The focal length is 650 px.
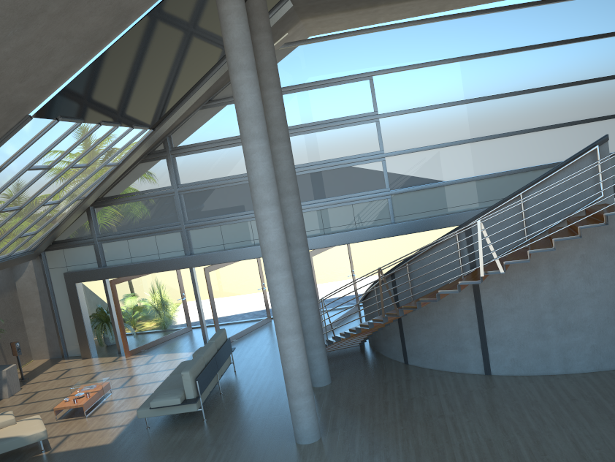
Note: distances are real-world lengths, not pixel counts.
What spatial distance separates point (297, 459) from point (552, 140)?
33.2 feet

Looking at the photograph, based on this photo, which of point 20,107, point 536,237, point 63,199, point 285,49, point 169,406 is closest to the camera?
point 20,107

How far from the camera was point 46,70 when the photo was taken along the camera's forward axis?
830 cm

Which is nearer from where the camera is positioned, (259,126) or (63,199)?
(259,126)

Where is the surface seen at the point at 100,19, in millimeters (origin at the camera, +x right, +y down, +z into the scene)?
(-2544, -2597, 8079)

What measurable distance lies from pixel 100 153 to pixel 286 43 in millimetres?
4905

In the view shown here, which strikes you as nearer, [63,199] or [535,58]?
[63,199]

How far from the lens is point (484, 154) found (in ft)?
49.5

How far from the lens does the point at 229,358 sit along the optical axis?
523 inches

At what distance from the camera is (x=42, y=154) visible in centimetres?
1070

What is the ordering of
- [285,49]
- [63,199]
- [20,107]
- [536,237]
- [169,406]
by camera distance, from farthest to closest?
[285,49] > [63,199] > [169,406] > [536,237] > [20,107]

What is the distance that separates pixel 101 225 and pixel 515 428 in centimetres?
1139

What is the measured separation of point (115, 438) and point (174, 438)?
3.91ft

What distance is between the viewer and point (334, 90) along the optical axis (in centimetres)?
1491

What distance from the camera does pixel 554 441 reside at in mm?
8086

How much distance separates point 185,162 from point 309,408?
8.09 m

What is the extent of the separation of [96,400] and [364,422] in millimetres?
5808

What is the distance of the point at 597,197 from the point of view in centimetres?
974

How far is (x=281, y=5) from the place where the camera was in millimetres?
12350

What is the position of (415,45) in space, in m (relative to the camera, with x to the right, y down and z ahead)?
(2.47, -4.21, 14.81)

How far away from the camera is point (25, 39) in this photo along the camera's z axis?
731cm

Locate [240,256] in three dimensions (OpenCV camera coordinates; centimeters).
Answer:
(-157, 60, 1530)

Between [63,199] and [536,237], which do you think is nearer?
[536,237]
